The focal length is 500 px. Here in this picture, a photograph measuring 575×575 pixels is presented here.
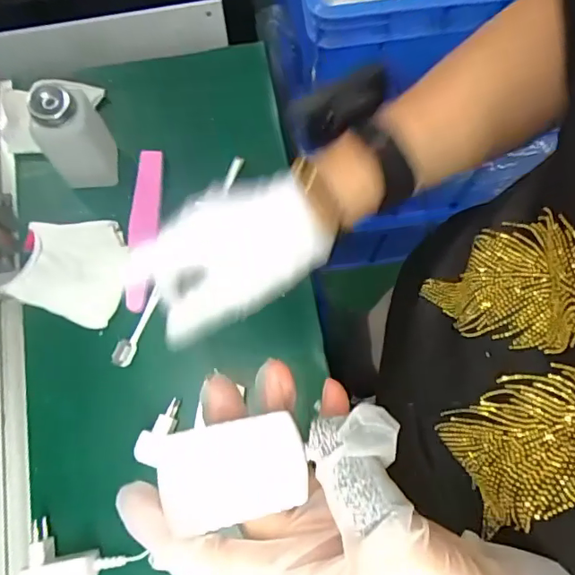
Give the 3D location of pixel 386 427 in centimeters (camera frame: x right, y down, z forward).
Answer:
(3.8, 5.3, 19.1)

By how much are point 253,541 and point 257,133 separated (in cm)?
46.9

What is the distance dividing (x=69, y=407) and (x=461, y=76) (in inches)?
18.44

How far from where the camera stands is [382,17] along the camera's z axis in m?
0.498

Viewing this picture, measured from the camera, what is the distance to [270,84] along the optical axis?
58.2 centimetres

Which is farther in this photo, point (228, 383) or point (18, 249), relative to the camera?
point (18, 249)

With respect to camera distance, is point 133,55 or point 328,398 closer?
point 328,398

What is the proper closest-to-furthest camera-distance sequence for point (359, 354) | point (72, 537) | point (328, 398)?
point (328, 398) < point (72, 537) < point (359, 354)

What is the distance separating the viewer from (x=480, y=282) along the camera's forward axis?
0.275m

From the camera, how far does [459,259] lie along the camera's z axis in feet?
1.099

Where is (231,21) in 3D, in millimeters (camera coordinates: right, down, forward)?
(-75, -356, 676)

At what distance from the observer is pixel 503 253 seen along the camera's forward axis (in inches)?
10.49

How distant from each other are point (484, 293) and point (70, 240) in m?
0.406

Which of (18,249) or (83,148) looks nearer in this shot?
(83,148)

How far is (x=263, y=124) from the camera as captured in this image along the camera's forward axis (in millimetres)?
575

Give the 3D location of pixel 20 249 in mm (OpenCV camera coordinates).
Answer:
(-281, -40, 530)

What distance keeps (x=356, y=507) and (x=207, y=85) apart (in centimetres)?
50.3

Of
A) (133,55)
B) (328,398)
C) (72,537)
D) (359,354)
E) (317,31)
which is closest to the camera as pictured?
(328,398)

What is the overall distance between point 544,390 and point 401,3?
1.359 feet

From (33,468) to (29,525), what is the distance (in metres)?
0.050

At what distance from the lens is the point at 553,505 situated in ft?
0.629

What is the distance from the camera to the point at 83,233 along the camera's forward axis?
512 mm

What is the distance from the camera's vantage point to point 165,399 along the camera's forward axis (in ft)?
1.799
